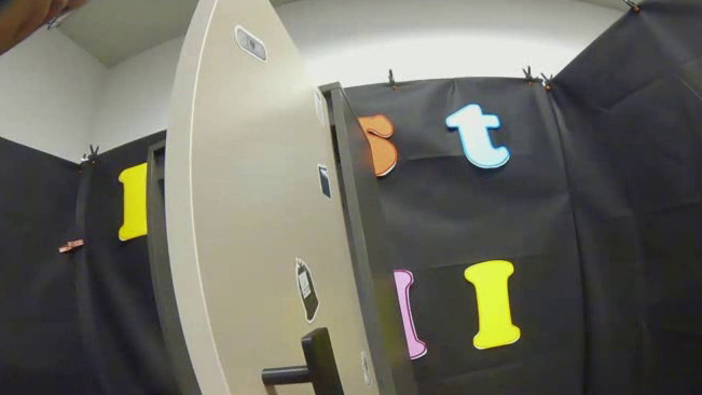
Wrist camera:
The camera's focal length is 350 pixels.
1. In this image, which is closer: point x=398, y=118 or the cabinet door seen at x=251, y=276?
The cabinet door seen at x=251, y=276.
